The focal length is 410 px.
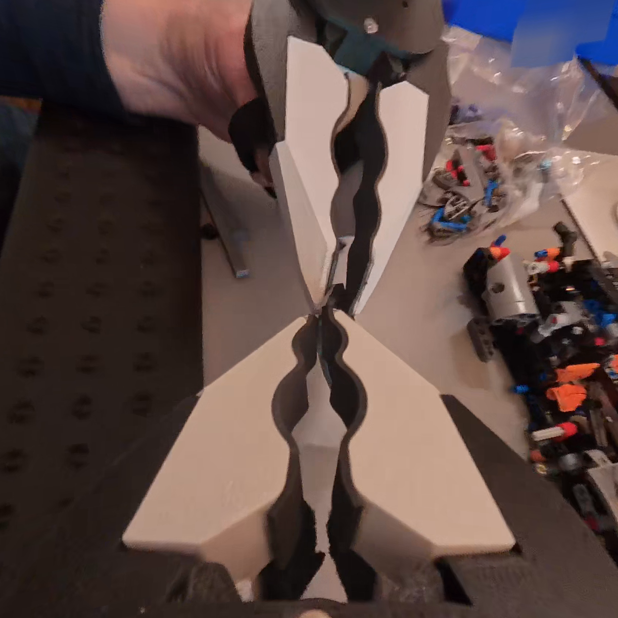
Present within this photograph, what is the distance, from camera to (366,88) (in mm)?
197

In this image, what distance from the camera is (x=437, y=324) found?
10.70 inches

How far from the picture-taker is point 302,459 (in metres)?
0.202

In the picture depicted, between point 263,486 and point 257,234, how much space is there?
23.1 cm

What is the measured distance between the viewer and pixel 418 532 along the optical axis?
6.1cm

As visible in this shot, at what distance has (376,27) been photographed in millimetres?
177

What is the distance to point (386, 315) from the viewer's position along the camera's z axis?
26.7 centimetres

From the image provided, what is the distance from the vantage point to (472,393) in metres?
0.245

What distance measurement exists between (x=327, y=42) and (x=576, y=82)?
0.326 metres

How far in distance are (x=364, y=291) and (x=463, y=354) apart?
13.3 cm

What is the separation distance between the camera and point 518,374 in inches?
9.91

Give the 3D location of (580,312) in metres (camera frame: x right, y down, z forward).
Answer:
(0.157, 0.004, 0.232)

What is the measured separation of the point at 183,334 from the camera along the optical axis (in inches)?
8.22

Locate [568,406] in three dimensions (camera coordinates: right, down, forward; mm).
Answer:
(154, 59, 232)

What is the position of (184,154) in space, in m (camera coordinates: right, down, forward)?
(-0.082, -0.099, 0.287)
